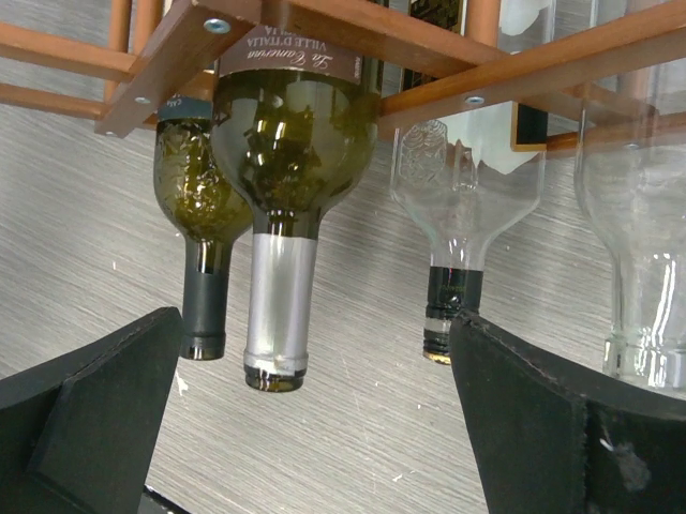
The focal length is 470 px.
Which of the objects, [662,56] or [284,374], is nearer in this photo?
[662,56]

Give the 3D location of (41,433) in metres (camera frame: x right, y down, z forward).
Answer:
(-0.050, 0.029, 0.074)

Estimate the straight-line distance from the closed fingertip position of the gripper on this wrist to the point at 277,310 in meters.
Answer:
0.053

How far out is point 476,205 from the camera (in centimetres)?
24.3

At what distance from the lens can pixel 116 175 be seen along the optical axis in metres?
0.402

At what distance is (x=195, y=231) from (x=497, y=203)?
0.175 meters

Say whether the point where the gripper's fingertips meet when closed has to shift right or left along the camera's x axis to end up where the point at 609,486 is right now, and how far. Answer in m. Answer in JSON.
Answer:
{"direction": "right", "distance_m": 0.049}

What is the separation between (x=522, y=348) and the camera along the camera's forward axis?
0.351ft

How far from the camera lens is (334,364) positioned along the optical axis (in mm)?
358

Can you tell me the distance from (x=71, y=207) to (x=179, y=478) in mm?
262

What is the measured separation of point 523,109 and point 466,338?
0.155 meters

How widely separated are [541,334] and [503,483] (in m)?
0.241

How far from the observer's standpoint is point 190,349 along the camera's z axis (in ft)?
0.928

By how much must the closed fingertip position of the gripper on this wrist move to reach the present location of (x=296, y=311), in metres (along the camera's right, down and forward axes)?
(-0.010, 0.004, 0.053)

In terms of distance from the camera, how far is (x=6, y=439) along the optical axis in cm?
6.5

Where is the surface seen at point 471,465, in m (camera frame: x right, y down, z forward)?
(0.092, 0.151, 0.336)

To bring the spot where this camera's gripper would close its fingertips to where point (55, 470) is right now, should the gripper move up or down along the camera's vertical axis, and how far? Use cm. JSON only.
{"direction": "down", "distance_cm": 1.8}

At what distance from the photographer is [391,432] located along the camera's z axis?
13.72 inches

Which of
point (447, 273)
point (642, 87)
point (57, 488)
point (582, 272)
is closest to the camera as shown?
point (57, 488)

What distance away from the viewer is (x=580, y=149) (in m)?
0.198

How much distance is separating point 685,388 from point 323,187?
0.526ft

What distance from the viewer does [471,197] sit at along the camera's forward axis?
241 mm

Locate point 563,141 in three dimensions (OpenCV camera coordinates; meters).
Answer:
(0.118, -0.062, 0.254)

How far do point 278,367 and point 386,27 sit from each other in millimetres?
138

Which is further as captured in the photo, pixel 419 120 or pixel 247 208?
pixel 247 208

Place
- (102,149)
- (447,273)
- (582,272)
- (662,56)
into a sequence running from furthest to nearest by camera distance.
(102,149) > (582,272) > (447,273) > (662,56)

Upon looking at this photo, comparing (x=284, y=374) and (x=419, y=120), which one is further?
(x=419, y=120)
